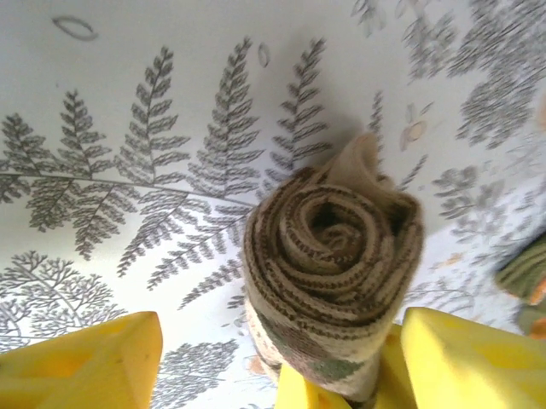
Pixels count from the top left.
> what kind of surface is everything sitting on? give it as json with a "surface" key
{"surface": "white with a printed fern and leaf pattern"}
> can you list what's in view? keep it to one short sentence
there's a rolled-up piece of brownish fabric, yellow gripper parts, and part of a green and orange item at the right edge.
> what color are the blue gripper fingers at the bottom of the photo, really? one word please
yellow
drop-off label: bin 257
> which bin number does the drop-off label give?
bin 257
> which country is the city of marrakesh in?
marrakesh is in morocco.
> How long is the object at column 331, row 256?
It's 7.1 cm long.
